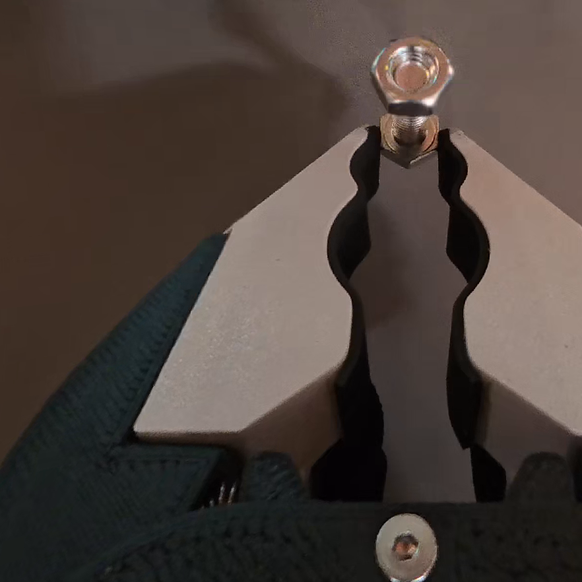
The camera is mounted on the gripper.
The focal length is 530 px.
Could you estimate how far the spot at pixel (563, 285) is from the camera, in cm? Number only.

7.9

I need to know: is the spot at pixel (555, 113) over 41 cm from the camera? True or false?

false

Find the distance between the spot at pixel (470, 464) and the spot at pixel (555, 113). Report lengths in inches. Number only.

5.0

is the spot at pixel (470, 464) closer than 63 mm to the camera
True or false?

false

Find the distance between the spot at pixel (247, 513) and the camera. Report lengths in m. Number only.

0.061

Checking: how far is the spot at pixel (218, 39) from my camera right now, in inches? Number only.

7.9

